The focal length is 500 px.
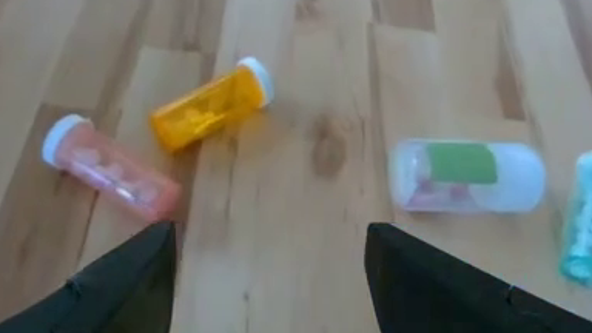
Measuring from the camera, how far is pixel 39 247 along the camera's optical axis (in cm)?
21.4

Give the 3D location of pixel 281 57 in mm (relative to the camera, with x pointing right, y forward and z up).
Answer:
(-9, 294, 64)

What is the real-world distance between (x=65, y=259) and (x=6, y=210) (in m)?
0.039

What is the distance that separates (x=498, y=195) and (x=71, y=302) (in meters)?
0.212

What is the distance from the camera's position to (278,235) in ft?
0.778

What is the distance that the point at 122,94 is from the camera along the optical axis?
26.3cm

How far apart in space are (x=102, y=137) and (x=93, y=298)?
0.579 feet

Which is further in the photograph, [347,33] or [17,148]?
[347,33]

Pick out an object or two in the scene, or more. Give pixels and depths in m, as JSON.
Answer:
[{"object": "green label", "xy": [464, 174], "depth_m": 0.231}]

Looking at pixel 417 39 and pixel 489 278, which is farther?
pixel 417 39

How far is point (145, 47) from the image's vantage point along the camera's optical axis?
11.13 inches

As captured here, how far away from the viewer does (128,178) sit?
8.85 inches

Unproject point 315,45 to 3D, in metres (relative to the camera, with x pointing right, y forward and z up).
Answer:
(0.011, 0.304, 0.073)

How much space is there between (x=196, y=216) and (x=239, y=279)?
37 mm

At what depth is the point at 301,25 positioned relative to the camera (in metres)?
0.310

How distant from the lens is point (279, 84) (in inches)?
11.19

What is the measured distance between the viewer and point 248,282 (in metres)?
0.223

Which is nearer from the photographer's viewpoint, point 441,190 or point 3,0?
point 441,190
